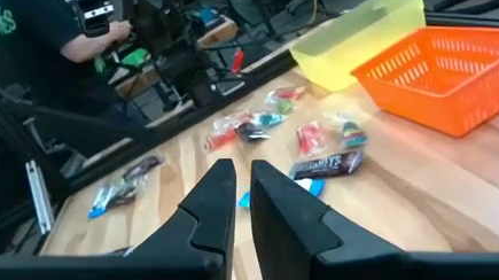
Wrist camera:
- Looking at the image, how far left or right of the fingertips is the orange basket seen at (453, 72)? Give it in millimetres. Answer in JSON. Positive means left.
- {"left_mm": -267}
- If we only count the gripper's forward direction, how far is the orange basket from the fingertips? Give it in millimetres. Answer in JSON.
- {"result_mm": 329}
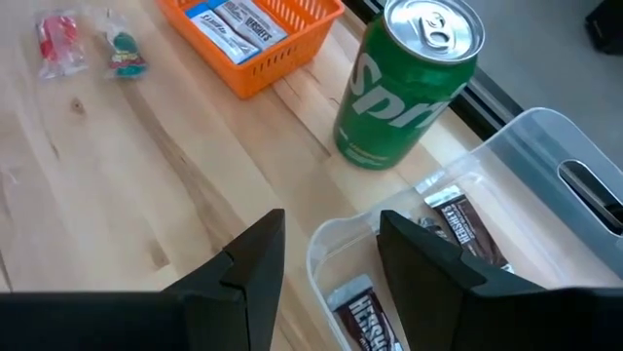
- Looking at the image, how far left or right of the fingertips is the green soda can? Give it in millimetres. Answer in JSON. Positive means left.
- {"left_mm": -41}
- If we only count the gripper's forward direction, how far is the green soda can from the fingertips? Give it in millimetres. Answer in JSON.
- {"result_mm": 71}
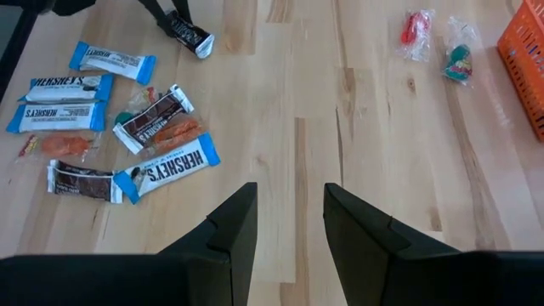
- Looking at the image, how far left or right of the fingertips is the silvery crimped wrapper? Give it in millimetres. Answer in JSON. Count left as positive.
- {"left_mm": 92}
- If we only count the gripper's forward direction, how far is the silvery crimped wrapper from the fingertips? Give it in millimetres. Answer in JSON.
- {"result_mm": 234}
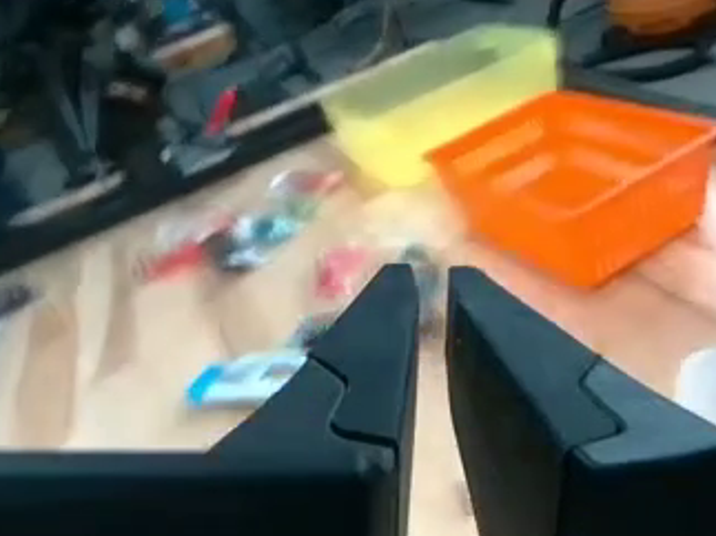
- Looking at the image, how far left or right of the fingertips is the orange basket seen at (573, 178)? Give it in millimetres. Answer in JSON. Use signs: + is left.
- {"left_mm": -123}
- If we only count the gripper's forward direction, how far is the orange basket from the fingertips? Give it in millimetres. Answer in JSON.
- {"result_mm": 372}
